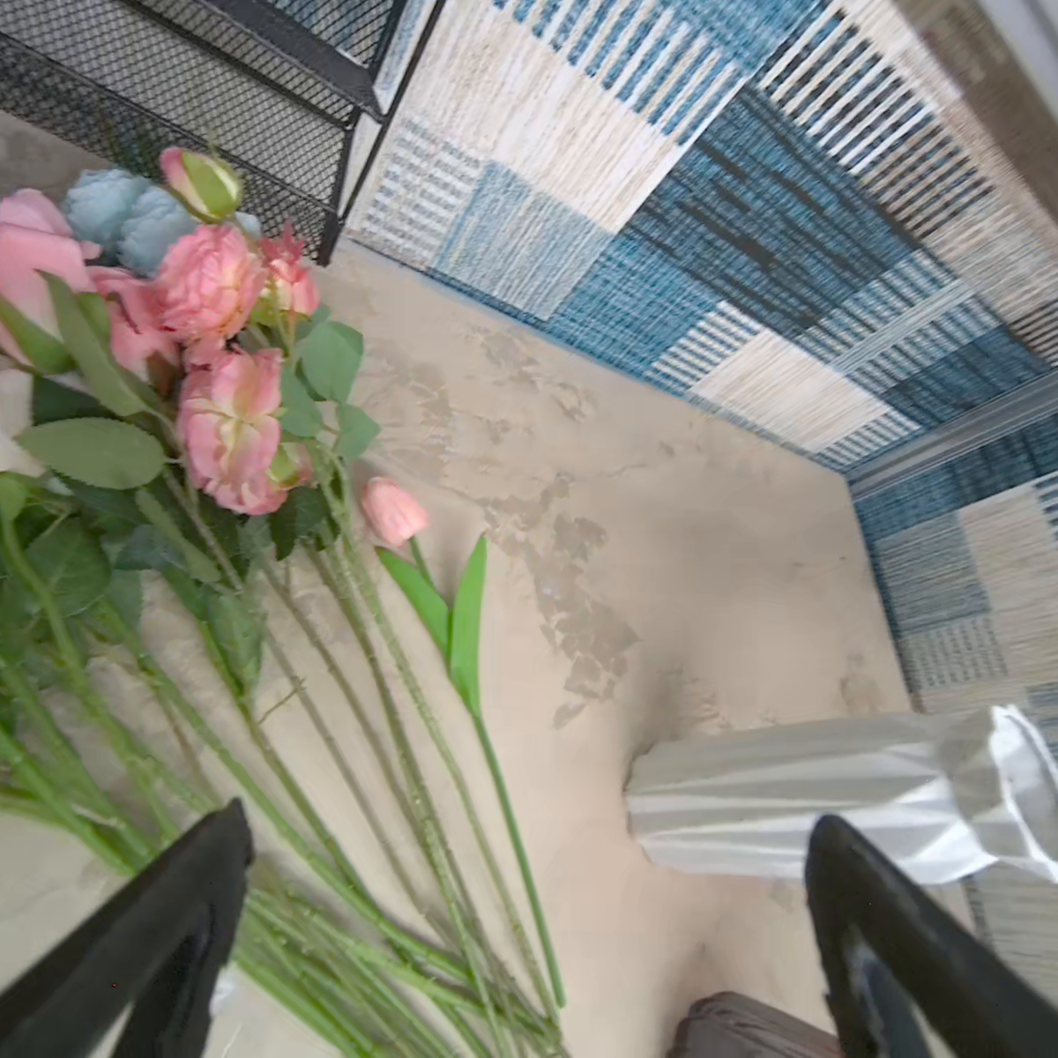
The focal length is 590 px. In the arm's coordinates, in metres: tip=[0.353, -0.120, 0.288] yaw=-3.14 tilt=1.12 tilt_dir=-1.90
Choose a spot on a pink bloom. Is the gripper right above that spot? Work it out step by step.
Pink bloom: pixel (228, 402)
Going straight down, the gripper lands at: (220, 884)
Error right in the picture ≈ -0.060 m
Error up in the picture ≈ 0.174 m
Picture right, in the arm's axes = (cos(yaw), sin(yaw)) = (cos(-3.14), sin(-3.14)) = (-1.000, -0.002)
Picture up, in the arm's axes = (-sin(yaw), cos(yaw)) = (0.002, -1.000)
Move = error right × picture right + error up × picture up = -0.060 × (-1.000, -0.002) + 0.174 × (0.002, -1.000) = (0.060, -0.174) m
Goal = tip + move = (0.353, -0.120) + (0.060, -0.174) = (0.413, -0.294) m
Distance to move = √(0.060² + (-0.174)²) = 0.184 m
Lined up (within 0.02 m)? 0.184 ≥ 0.02, so no
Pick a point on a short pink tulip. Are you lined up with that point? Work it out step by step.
Short pink tulip: pixel (398, 519)
Going straight down, the gripper lands at: (220, 884)
Error right in the picture ≈ 0.050 m
Error up in the picture ≈ 0.189 m
Picture right, in the arm's axes = (cos(yaw), sin(yaw)) = (cos(-3.14), sin(-3.14)) = (-1.000, -0.002)
Picture up, in the arm's axes = (-sin(yaw), cos(yaw)) = (0.002, -1.000)
Move = error right × picture right + error up × picture up = 0.050 × (-1.000, -0.002) + 0.189 × (0.002, -1.000) = (-0.050, -0.189) m
Goal = tip + move = (0.353, -0.120) + (-0.050, -0.189) = (0.303, -0.309) m
Distance to move = √((-0.050)² + (-0.189)²) = 0.196 m
Lined up (within 0.02 m)? 0.196 ≥ 0.02, so no
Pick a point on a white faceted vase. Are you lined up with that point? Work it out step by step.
White faceted vase: pixel (951, 787)
Going straight down, the gripper lands at: (220, 884)
Error right in the picture ≈ 0.275 m
Error up in the picture ≈ 0.036 m
Picture right, in the arm's axes = (cos(yaw), sin(yaw)) = (cos(-3.14), sin(-3.14)) = (-1.000, -0.002)
Picture up, in the arm's axes = (-sin(yaw), cos(yaw)) = (0.002, -1.000)
Move = error right × picture right + error up × picture up = 0.275 × (-1.000, -0.002) + 0.036 × (0.002, -1.000) = (-0.275, -0.037) m
Goal = tip + move = (0.353, -0.120) + (-0.275, -0.037) = (0.078, -0.157) m
Distance to move = √((-0.275)² + (-0.037)²) = 0.277 m
Lined up (within 0.02 m)? 0.277 ≥ 0.02, so no
